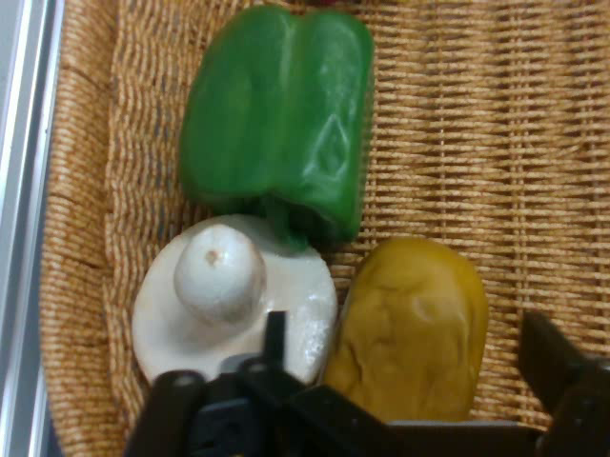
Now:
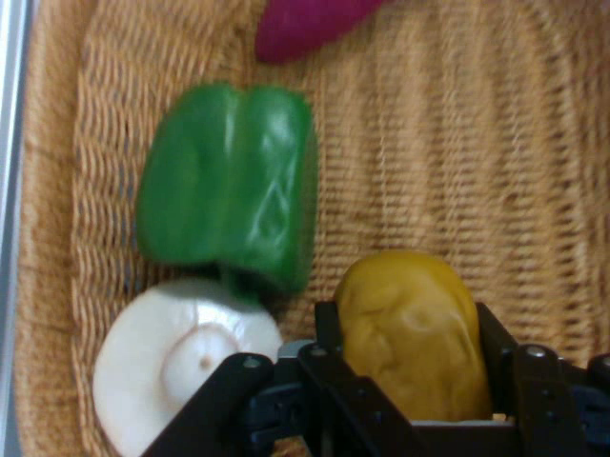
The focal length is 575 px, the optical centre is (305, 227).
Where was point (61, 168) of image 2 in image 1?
[98, 93]
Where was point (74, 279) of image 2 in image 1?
[108, 215]
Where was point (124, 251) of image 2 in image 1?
[159, 193]
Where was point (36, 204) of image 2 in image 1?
[71, 128]
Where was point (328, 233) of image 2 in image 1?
[379, 182]
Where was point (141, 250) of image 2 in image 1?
[183, 183]
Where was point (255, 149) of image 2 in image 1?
[314, 77]
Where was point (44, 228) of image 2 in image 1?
[78, 156]
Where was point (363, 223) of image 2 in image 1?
[418, 172]
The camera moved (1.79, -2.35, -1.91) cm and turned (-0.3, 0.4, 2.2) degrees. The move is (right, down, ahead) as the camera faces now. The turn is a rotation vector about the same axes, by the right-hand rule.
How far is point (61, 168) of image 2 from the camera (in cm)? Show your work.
In image 1: (98, 93)
Lens distortion: small
With the camera's turn undone = (98, 93) rotated by (0.3, -0.4, -2.2) degrees = (88, 98)
Shift in y = 98 - 168 = -70 px
Pixels from centre = 98 - 227 = -129 px
Depth = (focal length * move down - pixels from centre * move ahead) / shift = (575 * (-2.35) - (-129) * (-1.91)) / (-70) = (-1351.25 - 246.39) / (-70) = -1597.64 / (-70) = 22.8 cm
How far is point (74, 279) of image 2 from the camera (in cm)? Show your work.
In image 1: (108, 215)
Lens distortion: small
With the camera's turn undone = (108, 215) rotated by (0.3, -0.4, -2.2) degrees = (103, 220)
Shift in y = 220 - 279 = -59 px
Pixels from centre = 220 - 227 = -7 px
Depth = (focal length * move down - pixels from centre * move ahead) / shift = (575 * (-2.35) - (-7) * (-1.91)) / (-59) = (-1351.25 - 13.37) / (-59) = -1364.62 / (-59) = 23.1 cm
